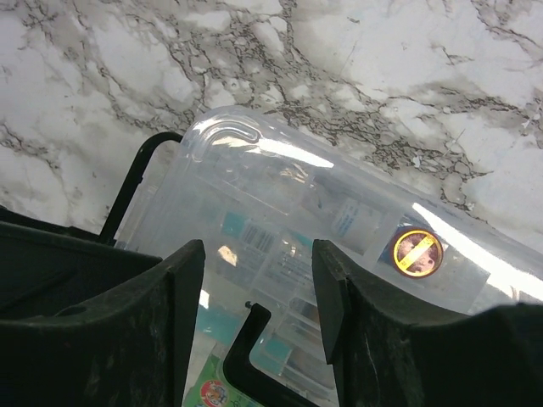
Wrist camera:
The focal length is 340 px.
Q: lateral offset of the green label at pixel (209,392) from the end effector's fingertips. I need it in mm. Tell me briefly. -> Should be 26 millimetres to the left.
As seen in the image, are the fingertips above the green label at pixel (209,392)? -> Yes.
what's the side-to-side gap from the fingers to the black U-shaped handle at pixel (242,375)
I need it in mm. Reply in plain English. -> 9 millimetres to the left to line up with the black U-shaped handle at pixel (242,375).
